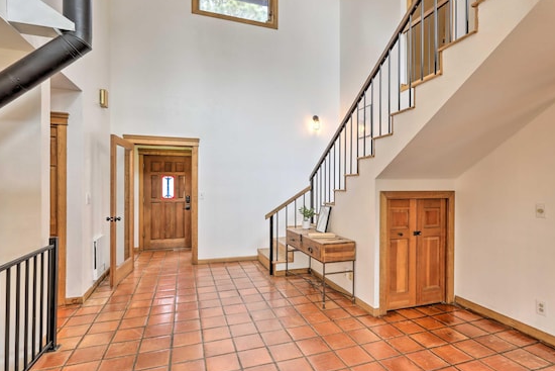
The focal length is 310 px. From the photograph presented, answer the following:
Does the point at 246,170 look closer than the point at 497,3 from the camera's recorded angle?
No

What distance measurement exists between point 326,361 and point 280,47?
543 centimetres

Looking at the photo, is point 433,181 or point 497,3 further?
point 433,181

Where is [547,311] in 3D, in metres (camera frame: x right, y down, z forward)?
(2.37, 1.11, 2.61)

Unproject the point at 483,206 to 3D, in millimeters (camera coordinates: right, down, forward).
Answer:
(2226, 228, 3246)

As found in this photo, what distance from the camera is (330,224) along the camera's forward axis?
4181 millimetres

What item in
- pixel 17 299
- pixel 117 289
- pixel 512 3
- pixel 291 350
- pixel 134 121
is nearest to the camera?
pixel 512 3

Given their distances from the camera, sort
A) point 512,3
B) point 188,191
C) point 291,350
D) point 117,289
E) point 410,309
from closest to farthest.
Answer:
1. point 512,3
2. point 291,350
3. point 410,309
4. point 117,289
5. point 188,191

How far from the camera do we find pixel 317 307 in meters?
3.50

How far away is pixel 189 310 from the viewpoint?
3516mm

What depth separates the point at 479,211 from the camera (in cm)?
329

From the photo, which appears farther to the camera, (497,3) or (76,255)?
(76,255)

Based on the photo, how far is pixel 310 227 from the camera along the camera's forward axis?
458cm

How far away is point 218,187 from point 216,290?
206cm

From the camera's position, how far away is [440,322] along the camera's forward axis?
3.07 metres

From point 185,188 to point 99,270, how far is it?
9.54ft

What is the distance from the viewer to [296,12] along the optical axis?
6164mm

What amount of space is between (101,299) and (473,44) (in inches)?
178

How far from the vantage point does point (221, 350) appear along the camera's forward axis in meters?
2.66

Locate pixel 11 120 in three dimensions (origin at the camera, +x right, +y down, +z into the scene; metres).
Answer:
(-2.10, -0.51, 2.60)

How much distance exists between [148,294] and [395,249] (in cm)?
307

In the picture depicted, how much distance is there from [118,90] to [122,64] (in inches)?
17.4

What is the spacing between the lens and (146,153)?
664cm
